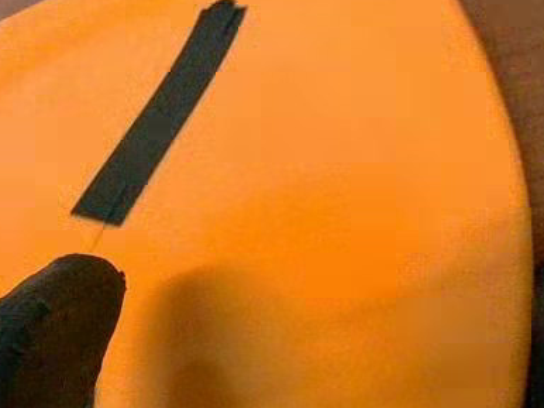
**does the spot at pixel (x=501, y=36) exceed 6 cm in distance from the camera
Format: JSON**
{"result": true}

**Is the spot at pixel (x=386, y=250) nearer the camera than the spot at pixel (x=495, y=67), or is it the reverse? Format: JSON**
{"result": "spot at pixel (x=386, y=250)"}

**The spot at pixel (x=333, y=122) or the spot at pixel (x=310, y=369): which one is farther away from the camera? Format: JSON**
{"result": "spot at pixel (x=333, y=122)"}

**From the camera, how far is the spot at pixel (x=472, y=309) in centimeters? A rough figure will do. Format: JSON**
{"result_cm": 9}

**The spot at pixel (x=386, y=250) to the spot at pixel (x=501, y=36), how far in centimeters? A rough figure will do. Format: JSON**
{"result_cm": 7}

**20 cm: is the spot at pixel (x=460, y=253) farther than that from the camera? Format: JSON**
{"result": false}

